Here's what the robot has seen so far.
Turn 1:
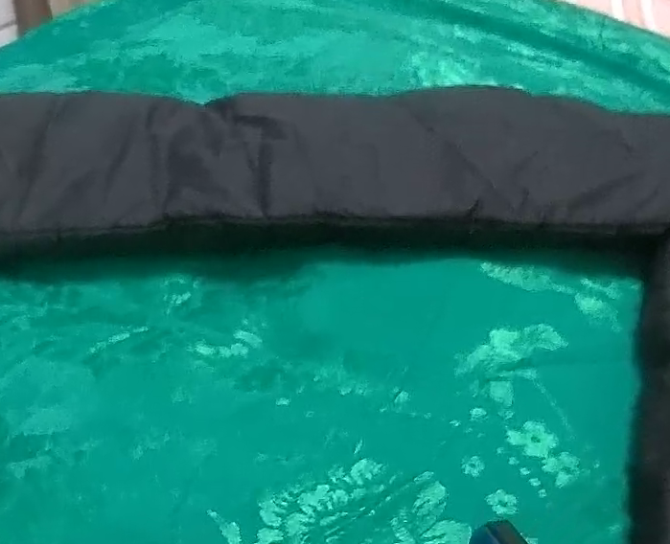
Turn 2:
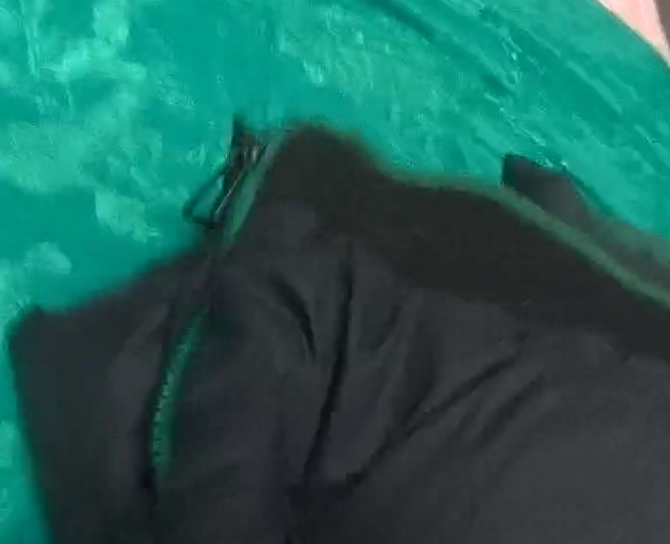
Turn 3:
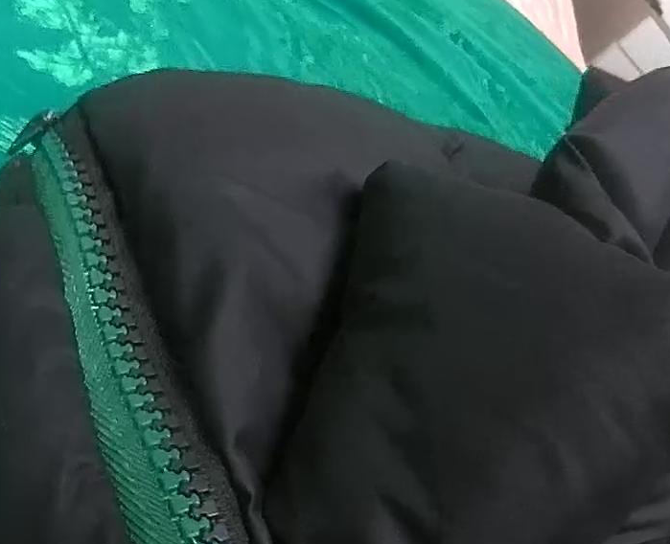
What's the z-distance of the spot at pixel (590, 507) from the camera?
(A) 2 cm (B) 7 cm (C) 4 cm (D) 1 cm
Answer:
B
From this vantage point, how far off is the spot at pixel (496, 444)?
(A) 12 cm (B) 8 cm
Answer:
B
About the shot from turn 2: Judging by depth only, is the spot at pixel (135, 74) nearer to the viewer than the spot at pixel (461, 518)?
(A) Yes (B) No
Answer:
B
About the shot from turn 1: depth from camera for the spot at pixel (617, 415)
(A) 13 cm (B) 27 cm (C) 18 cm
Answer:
C
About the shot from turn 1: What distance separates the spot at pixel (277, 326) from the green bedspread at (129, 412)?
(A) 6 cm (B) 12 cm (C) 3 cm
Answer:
A
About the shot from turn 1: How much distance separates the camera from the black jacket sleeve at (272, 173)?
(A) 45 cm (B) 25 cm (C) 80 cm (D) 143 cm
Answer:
B
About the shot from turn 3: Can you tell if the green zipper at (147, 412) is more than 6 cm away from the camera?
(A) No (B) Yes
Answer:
B
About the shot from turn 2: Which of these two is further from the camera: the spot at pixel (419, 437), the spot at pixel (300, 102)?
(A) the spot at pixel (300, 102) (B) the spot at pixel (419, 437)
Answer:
A
